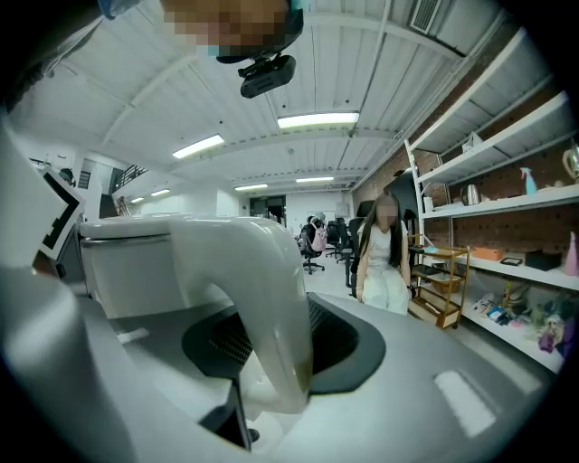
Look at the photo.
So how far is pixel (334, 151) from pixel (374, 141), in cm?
About 97.4 centimeters
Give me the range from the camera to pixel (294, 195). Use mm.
About 4752 millimeters
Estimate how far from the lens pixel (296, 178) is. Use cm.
About 425.6 centimeters
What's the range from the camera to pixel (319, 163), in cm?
About 371.2 centimeters
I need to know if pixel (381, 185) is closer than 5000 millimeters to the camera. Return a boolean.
True
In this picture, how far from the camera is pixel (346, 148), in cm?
About 286.9 centimeters
